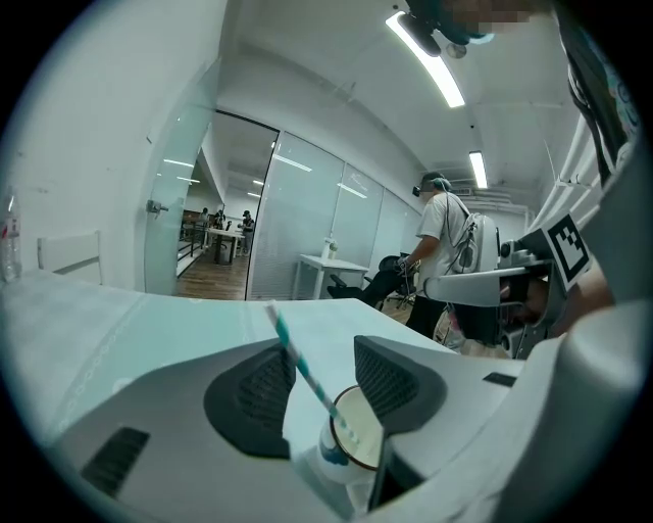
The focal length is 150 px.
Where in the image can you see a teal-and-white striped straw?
(303,371)

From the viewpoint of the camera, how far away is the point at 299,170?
1.88 m

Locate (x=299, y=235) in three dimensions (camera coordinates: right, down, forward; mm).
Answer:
(-386, -347, 2084)

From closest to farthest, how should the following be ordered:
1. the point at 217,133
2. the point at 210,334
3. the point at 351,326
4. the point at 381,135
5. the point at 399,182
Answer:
1. the point at 210,334
2. the point at 351,326
3. the point at 217,133
4. the point at 381,135
5. the point at 399,182

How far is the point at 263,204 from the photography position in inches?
68.09

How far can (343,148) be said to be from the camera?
219.9cm

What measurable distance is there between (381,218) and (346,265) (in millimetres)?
1645

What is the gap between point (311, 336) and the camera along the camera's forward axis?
355 millimetres

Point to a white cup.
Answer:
(359, 431)

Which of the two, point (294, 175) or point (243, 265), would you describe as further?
point (243, 265)

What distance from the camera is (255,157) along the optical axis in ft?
7.11

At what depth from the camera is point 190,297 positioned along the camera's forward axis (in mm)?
1513

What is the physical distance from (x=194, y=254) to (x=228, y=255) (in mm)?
927

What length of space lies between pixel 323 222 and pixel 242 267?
236.3cm

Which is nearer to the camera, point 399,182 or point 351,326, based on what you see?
point 351,326

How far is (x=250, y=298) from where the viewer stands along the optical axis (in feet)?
6.07

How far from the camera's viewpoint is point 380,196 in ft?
9.53

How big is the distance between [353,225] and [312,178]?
3.457 feet

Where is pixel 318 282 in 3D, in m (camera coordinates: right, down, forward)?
(-0.091, 0.231, 1.604)

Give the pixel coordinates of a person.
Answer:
(444, 250)
